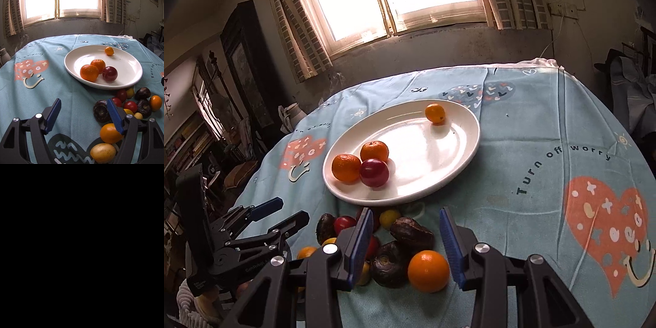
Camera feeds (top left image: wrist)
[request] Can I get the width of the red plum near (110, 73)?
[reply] approximately 0.040 m
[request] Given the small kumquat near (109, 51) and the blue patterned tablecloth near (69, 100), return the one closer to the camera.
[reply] the blue patterned tablecloth
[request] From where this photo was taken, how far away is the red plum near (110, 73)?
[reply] approximately 0.197 m
